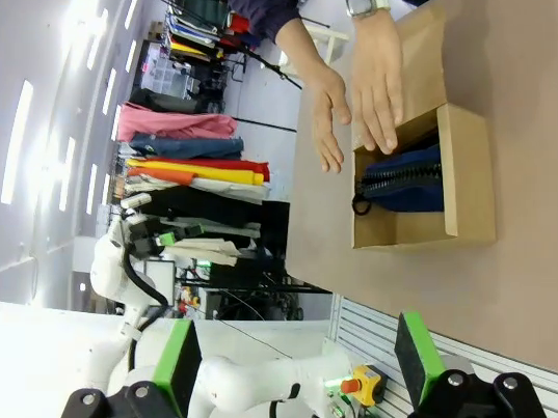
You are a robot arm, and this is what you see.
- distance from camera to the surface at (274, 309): 3410 millimeters
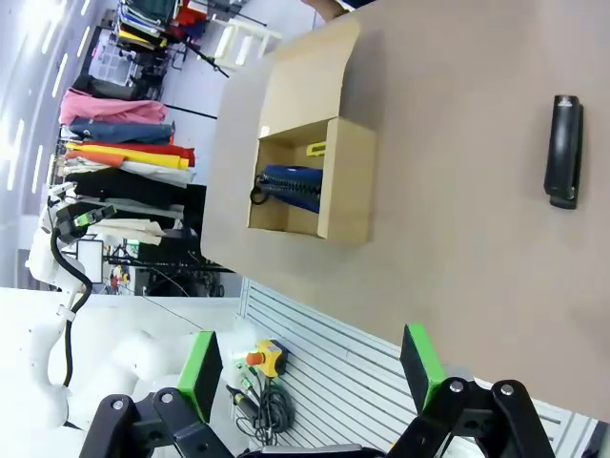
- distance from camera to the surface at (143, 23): 3606 millimeters
